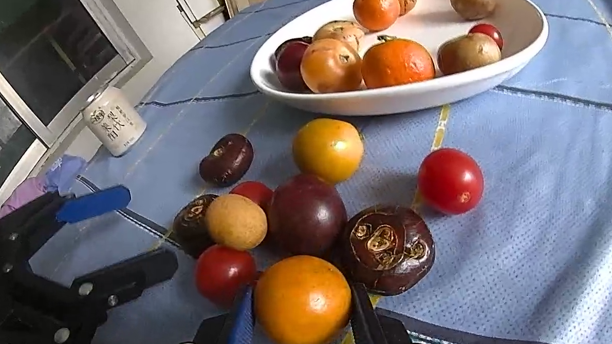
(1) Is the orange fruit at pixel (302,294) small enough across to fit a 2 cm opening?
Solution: No.
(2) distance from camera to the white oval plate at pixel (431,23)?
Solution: Approx. 25.3 cm.
